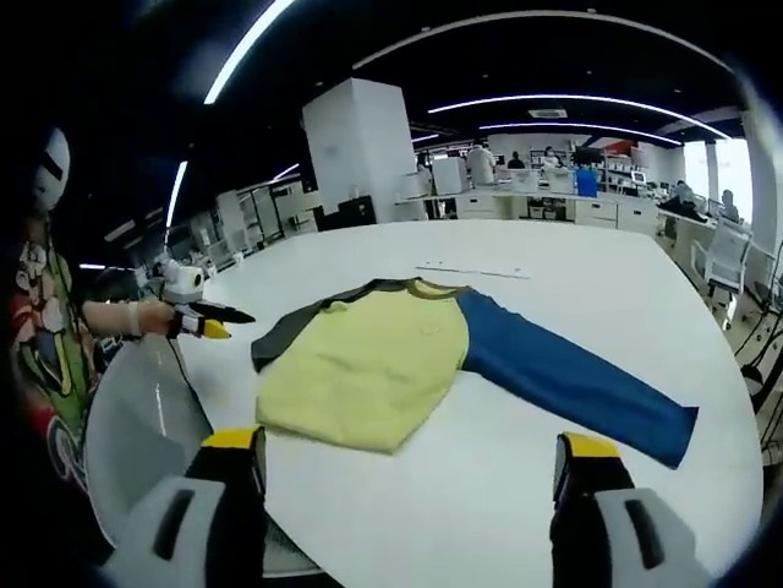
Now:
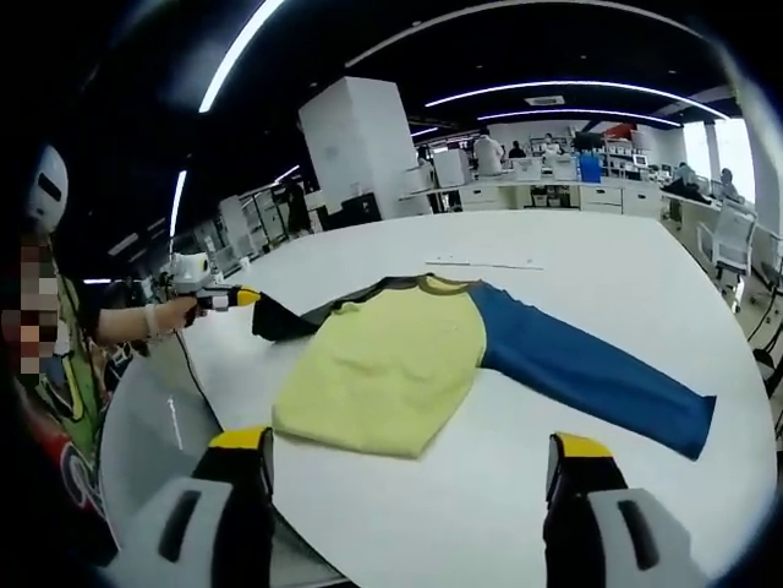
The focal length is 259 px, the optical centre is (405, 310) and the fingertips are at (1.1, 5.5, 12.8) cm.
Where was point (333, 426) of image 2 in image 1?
[315, 419]
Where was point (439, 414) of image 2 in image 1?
[418, 413]
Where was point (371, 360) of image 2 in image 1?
[356, 358]
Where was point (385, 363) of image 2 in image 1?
[370, 361]
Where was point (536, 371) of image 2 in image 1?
[517, 376]
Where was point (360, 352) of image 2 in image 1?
[346, 349]
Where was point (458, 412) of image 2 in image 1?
[436, 411]
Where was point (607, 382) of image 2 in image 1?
[587, 389]
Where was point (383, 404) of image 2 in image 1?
[365, 401]
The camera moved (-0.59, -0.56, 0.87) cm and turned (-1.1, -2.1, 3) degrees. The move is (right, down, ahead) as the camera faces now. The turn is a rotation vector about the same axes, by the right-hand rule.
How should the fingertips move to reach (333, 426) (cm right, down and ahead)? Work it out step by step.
Same point in image 1: (315, 419)
Lens distortion: too large to triangulate
Estimated depth ≈ 26.0 cm
Right of the camera ≈ -8.0 cm
Down from the camera ≈ 12.9 cm
From the fingertips = (right, down, depth) - fingertips = (-8.0, 12.9, 26.0) - (1.1, 5.5, 12.8) = (-9.1, 7.4, 13.2) cm
Between the fingers? no
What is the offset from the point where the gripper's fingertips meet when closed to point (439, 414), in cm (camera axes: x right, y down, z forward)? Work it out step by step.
Same point in image 1: (418, 413)
Lens distortion: small
Without the rotation = (418, 413) rotated by (1.1, 2.1, -3) degrees = (433, 407)
Disparity in y = 407 - 414 = -7 px, too small to triangulate
Estimated depth ≈ 24.7 cm
Right of the camera ≈ 3.5 cm
Down from the camera ≈ 10.6 cm
From the fingertips = (right, down, depth) - fingertips = (3.5, 10.6, 24.7) - (1.1, 5.5, 12.8) = (2.4, 5.1, 11.9) cm
Between the fingers? no
